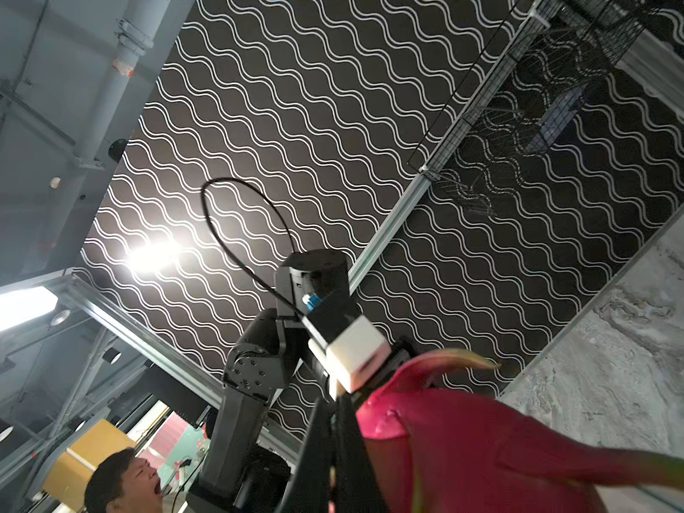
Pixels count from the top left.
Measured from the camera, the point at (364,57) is 55.7 cm away.
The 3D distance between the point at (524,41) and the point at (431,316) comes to 52.2 cm.
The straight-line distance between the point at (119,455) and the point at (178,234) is 77.3 cm.
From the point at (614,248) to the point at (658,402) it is 31.3 cm.
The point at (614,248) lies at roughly 59.7 cm from the camera.
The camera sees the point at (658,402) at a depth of 39.4 cm.
